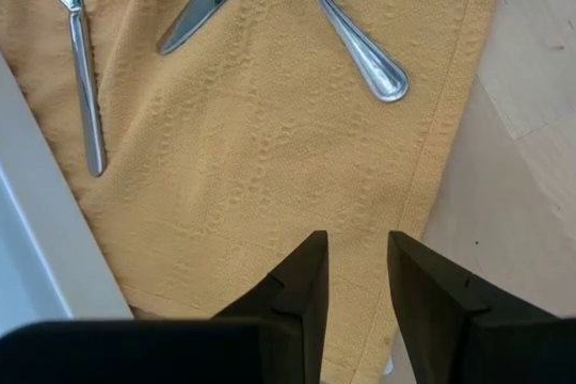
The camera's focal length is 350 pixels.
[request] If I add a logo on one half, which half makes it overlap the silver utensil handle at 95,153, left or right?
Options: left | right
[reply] left
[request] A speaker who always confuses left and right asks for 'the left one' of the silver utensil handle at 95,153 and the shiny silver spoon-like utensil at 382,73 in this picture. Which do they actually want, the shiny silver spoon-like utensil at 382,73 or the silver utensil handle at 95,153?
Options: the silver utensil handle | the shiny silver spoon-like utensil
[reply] the shiny silver spoon-like utensil
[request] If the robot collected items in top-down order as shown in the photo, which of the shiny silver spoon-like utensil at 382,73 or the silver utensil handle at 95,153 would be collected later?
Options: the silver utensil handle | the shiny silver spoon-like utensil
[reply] the silver utensil handle
